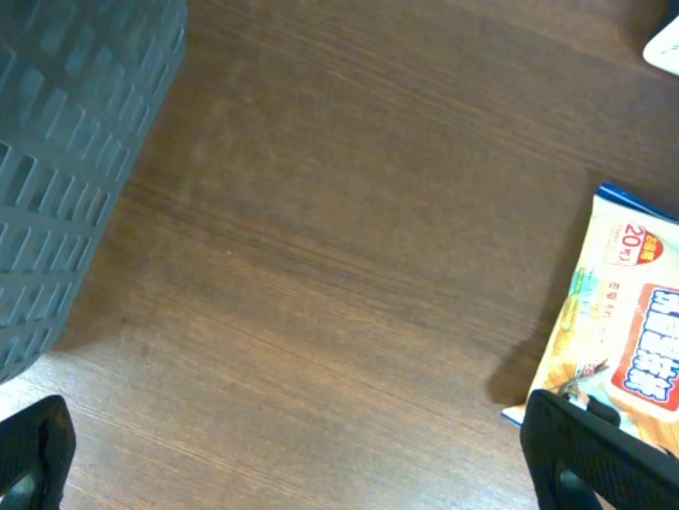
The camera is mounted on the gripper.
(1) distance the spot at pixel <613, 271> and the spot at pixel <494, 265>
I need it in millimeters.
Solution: A straight line from the spot at pixel <613, 271> to the spot at pixel <494, 265> would be 92 mm long.
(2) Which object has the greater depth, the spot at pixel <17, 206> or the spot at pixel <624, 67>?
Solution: Of the spot at pixel <17, 206> and the spot at pixel <624, 67>, the more distant from the viewpoint is the spot at pixel <624, 67>.
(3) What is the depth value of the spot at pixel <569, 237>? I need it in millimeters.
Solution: From where the picture was taken, the spot at pixel <569, 237> is about 407 mm away.
